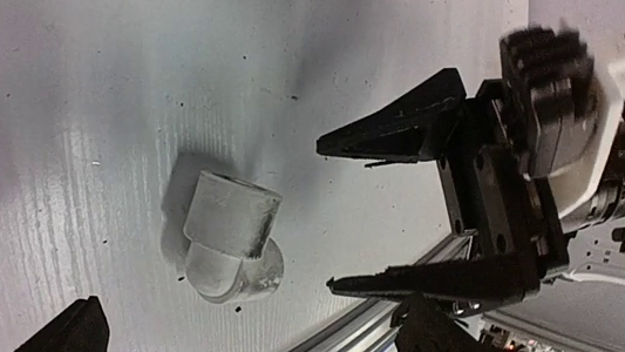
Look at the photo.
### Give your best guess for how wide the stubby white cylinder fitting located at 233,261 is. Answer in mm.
~34 millimeters

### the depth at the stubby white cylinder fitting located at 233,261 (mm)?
~157 millimeters

